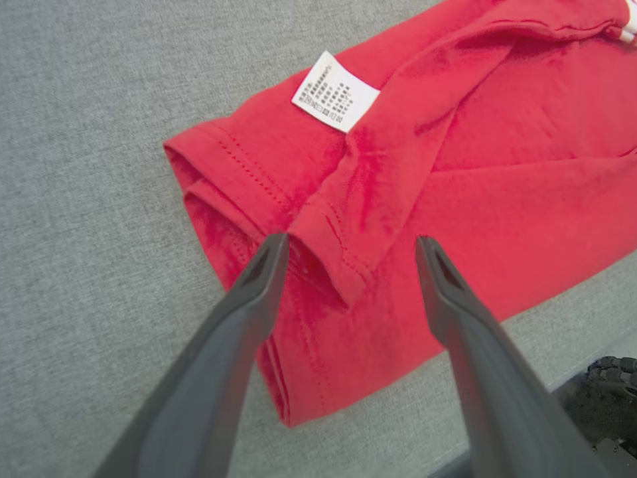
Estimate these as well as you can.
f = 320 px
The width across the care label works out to 2.9 cm.
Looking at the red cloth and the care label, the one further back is the red cloth.
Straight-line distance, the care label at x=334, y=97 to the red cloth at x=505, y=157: 9.7 cm.
